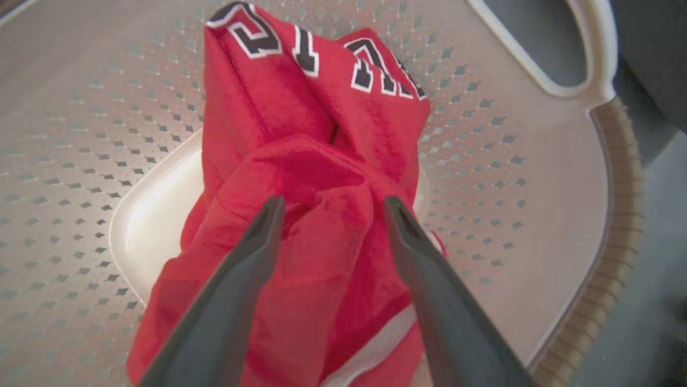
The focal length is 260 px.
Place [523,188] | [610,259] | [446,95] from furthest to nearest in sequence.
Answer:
[446,95] > [523,188] > [610,259]

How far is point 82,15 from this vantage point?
0.11 metres

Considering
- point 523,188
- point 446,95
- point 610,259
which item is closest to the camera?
point 610,259

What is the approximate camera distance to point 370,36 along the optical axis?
0.17 m

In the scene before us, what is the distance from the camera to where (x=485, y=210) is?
0.536 feet

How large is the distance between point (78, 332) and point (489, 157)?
27.1 cm

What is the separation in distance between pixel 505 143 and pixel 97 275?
0.941 ft

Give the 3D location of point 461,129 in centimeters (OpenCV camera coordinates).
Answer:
(7.8, -3.7, 17.3)

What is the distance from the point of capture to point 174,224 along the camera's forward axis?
0.22 metres

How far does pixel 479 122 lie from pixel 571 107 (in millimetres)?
48

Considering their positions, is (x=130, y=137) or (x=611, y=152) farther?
(x=130, y=137)

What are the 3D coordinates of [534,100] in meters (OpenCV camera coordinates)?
(0.095, -0.043, 0.128)

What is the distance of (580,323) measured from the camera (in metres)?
0.09

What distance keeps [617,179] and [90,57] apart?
247mm

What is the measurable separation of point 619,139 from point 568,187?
0.03 metres

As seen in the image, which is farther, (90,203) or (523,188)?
(90,203)

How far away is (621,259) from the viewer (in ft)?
0.30

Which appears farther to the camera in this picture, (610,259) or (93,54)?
(93,54)

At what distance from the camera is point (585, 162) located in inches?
4.58

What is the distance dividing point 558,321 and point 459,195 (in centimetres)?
10.4

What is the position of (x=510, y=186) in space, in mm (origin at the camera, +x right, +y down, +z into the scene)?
(97, 1, 151)

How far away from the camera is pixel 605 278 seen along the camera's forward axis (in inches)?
3.61

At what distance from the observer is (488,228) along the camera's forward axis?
0.513 ft
